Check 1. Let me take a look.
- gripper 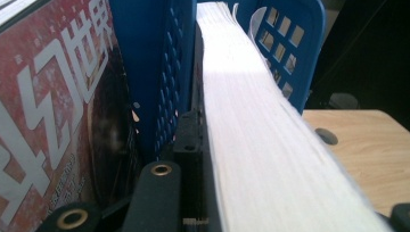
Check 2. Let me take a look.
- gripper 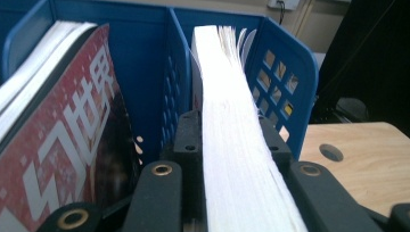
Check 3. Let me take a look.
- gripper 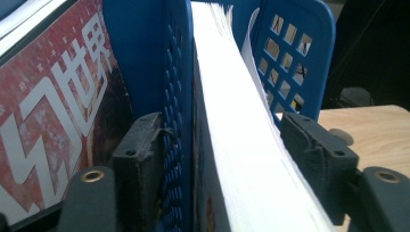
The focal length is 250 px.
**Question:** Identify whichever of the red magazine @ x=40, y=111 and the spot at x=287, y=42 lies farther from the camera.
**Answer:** spot at x=287, y=42

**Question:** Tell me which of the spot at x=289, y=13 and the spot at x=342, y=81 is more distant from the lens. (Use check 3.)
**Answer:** spot at x=342, y=81

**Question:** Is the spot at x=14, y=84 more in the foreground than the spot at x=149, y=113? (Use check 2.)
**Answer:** yes

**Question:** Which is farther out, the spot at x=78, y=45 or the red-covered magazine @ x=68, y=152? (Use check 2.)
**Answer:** spot at x=78, y=45

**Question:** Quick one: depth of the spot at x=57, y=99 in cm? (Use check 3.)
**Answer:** 10.0

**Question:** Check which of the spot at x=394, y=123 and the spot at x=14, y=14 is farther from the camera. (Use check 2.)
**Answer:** spot at x=394, y=123

